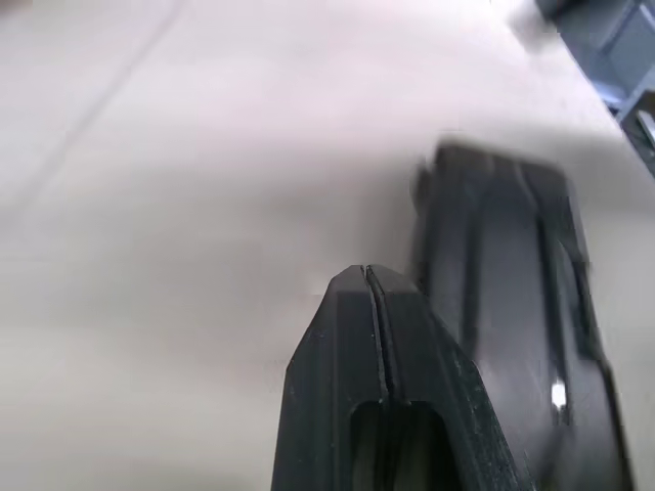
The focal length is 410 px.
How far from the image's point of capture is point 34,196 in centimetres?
19.6

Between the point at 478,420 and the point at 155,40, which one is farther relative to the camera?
the point at 155,40

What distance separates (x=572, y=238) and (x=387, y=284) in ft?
0.499

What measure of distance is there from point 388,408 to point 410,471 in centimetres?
1.1

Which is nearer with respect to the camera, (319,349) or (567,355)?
(319,349)

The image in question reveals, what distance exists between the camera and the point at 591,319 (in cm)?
16.1

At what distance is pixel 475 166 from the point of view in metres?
0.210

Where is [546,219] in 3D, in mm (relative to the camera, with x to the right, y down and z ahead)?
(105, -13, 193)

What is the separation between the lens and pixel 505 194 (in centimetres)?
19.9

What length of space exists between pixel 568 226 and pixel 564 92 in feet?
0.718

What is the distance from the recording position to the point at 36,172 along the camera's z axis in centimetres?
20.7

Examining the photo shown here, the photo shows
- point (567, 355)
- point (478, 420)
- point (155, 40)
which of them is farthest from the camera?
point (155, 40)

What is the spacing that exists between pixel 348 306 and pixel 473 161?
0.169 meters

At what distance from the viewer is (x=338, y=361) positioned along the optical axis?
0.199 ft

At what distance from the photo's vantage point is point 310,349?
0.066 metres

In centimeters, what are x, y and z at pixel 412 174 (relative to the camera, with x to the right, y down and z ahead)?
(5.0, -4.2, 23.6)

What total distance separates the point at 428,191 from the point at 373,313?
145 millimetres

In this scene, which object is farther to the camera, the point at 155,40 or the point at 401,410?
the point at 155,40

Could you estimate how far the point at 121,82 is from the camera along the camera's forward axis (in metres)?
0.267

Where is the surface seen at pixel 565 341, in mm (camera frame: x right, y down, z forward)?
(90, 36, 151)

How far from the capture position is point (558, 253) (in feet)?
0.589

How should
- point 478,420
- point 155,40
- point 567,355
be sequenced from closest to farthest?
point 478,420, point 567,355, point 155,40
